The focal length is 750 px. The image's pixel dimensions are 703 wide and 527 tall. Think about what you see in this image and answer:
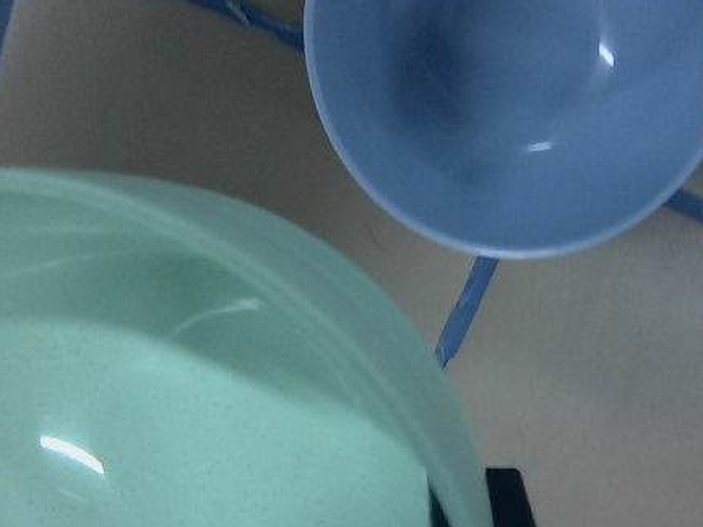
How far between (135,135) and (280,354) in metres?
0.212

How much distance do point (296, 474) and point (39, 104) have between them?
247 mm

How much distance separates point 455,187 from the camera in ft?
0.974

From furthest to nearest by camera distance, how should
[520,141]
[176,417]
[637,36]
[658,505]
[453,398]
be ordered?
[658,505]
[520,141]
[637,36]
[176,417]
[453,398]

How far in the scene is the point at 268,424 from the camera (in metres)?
0.169

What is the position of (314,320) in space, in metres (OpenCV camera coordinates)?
(-0.006, 0.010, 0.127)

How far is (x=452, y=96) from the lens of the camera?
1.020 feet

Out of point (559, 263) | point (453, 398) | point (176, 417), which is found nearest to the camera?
point (453, 398)

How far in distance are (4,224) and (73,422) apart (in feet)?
0.161

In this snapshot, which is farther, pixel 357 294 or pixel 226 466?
pixel 226 466

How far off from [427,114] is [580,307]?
0.116 m

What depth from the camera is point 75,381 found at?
17.1 centimetres

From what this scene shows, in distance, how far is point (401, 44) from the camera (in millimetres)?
304

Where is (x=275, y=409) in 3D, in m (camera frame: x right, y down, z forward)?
(-0.017, 0.032, 0.168)

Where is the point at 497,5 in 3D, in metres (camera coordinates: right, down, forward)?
(0.060, -0.106, 0.304)

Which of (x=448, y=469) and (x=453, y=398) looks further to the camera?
(x=453, y=398)

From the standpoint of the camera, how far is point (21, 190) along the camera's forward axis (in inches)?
5.65

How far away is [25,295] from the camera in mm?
163

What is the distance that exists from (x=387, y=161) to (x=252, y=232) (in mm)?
149

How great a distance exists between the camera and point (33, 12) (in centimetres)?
33.7

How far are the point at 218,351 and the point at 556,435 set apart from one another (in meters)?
0.239

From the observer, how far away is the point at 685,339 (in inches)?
13.42
